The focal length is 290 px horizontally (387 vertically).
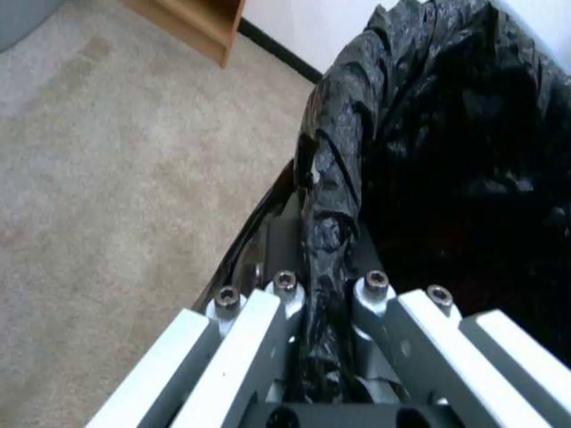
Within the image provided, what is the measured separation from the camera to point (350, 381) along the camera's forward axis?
8.6 cm

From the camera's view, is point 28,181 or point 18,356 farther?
point 28,181

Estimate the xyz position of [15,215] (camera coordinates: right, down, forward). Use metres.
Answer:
(-0.384, 0.003, 0.407)

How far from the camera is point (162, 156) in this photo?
0.614 metres

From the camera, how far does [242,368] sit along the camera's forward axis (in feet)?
0.213

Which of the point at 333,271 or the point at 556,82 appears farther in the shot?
the point at 556,82

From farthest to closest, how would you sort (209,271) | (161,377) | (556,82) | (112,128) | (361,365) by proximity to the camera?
(112,128) > (209,271) > (556,82) > (361,365) > (161,377)

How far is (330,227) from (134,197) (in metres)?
0.515

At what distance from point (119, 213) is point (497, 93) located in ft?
1.723

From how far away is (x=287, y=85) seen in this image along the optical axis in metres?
1.171

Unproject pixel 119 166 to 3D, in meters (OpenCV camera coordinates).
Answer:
(-0.316, -0.066, 0.545)

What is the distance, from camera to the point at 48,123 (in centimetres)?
51.1

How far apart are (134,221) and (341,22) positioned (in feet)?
3.520

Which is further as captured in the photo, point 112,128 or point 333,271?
point 112,128

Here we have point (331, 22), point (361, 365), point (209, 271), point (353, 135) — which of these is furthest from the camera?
point (331, 22)

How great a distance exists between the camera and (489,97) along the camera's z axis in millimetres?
166

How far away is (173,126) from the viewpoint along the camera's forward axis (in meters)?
0.684

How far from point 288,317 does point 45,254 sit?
0.462 metres

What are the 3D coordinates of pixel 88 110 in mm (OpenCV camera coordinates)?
(-397, -154, 576)

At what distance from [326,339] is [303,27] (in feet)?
4.247

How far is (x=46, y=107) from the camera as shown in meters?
0.527

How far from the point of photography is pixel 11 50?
551mm

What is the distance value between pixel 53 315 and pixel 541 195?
51.1 centimetres
